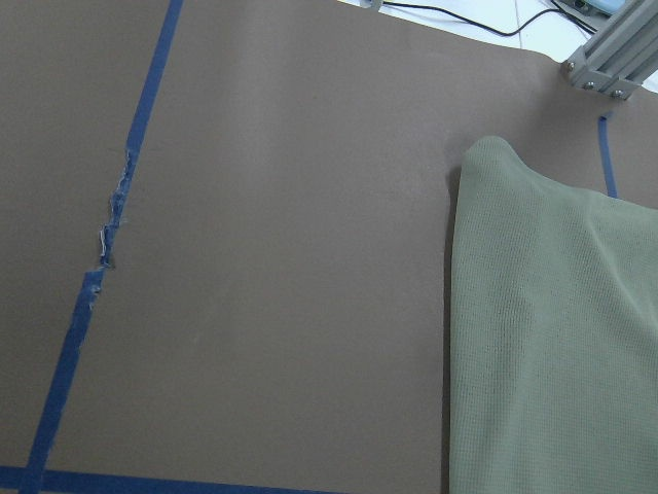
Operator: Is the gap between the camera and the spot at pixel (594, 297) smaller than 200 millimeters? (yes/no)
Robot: No
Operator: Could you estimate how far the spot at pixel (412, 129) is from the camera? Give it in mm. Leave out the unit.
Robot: 395
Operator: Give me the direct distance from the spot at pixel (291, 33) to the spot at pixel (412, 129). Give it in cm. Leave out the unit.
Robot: 13.0
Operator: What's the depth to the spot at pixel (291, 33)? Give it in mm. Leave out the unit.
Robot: 402
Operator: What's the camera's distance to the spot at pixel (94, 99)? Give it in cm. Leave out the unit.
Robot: 33.1
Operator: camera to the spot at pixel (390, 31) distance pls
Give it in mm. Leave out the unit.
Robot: 434
